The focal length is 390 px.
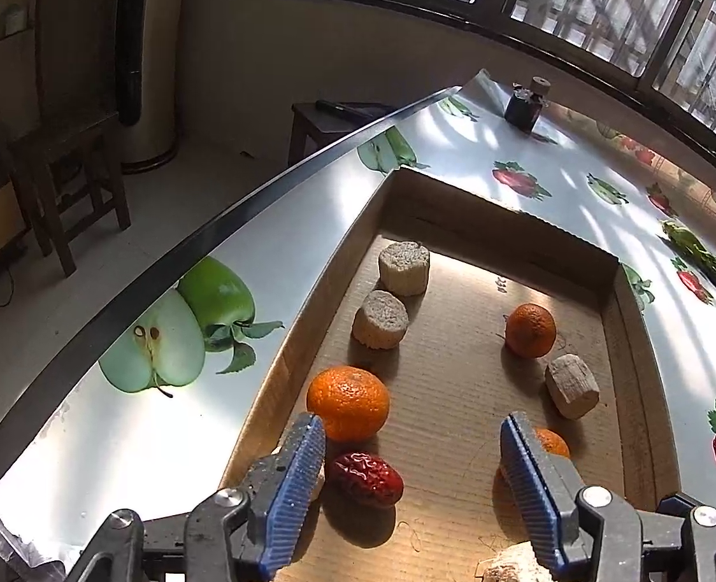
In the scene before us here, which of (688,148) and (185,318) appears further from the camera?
(688,148)

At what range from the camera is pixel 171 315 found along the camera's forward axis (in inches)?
7.20

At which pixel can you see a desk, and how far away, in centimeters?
[300,220], 25.6 centimeters

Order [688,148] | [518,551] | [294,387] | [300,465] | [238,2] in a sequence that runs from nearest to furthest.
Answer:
[300,465] → [518,551] → [294,387] → [688,148] → [238,2]

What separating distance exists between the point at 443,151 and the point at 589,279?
0.231 meters

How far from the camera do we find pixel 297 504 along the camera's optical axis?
0.085 meters

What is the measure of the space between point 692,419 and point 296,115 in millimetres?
1254

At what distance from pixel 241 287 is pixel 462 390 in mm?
134

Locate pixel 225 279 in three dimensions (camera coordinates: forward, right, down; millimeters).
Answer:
(209, -74, -7)

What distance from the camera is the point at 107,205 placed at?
1.283 meters

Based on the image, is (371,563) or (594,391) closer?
(371,563)

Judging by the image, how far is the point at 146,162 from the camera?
160.5cm

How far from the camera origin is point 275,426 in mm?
158

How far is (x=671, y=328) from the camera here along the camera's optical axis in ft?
0.935

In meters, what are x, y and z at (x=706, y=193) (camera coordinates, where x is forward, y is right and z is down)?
(0.515, 0.660, -0.208)

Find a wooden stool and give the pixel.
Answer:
(65, 188)

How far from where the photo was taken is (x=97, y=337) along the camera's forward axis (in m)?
0.171

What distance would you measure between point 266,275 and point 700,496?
1.079 feet

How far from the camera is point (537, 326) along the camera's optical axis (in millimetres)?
206
